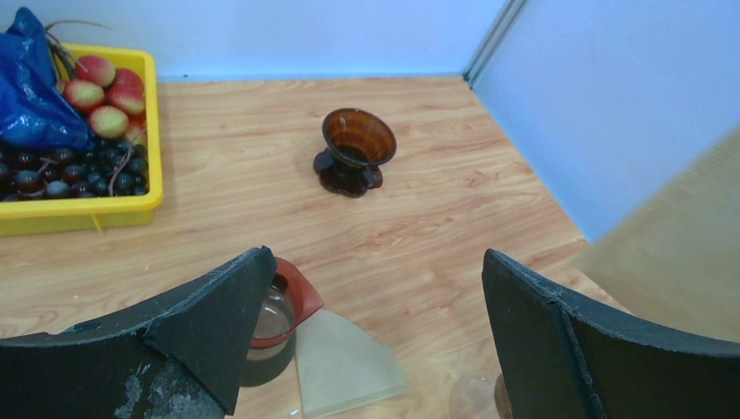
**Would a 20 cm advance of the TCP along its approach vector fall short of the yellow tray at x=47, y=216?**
No.

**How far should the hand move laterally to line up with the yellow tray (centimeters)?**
32.1 cm to the left.

